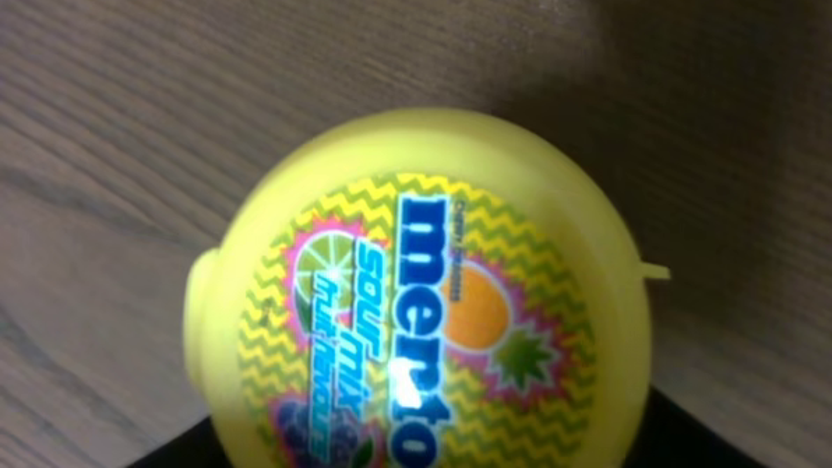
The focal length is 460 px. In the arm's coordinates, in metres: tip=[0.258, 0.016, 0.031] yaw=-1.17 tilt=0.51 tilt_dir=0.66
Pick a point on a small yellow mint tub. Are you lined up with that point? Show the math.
Small yellow mint tub: pixel (416, 328)
Going straight down, the gripper lands at: (445, 378)
Offset right in the image ≈ 0.002 m
Offset up in the image ≈ 0.017 m
Image right, in the arm's axes = (cos(yaw), sin(yaw)) = (cos(-1.17), sin(-1.17)) = (0.390, -0.921)
Image up, in the arm's axes = (-sin(yaw), cos(yaw)) = (0.921, 0.390)
Move = offset right × image right + offset up × image up = 0.002 × (0.390, -0.921) + 0.017 × (0.921, 0.390) = (0.016, 0.005) m
Target = tip + move = (0.258, 0.016) + (0.016, 0.005) = (0.274, 0.021) m
Length of the move = √(0.016² + 0.005²) = 0.017 m
Lined up (within 0.02 m)? 0.017 < 0.02, so yes
